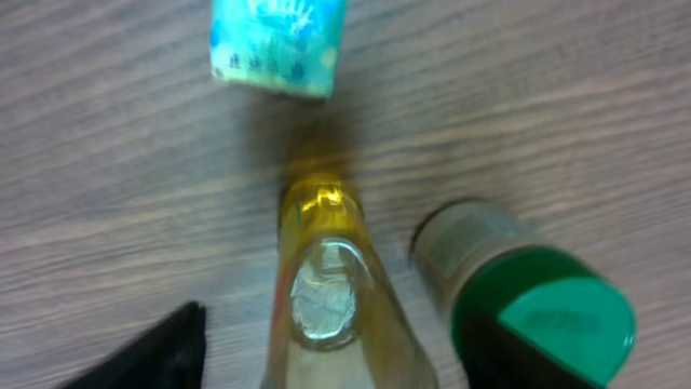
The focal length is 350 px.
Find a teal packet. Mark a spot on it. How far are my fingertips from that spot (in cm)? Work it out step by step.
Where the fingertips would meet: pixel (341, 321), depth ≈ 9.5 cm
Teal packet: pixel (274, 39), depth ≈ 14.0 cm
Ahead = object depth − fingertip depth = 14.0 − 9.5 = 4.5 cm
Right of the fingertips ≈ -2.7 cm
Down from the fingertips ≈ -9.6 cm
Distance = √(ahead² + right² + down²) = √(4.5² + (-2.7)² + (-9.6)²) = 10.9 cm
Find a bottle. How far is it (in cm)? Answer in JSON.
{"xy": [516, 292], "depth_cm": 12.5}
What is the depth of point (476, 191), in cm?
20.2
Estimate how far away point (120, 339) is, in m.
0.206
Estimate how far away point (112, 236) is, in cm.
18.5
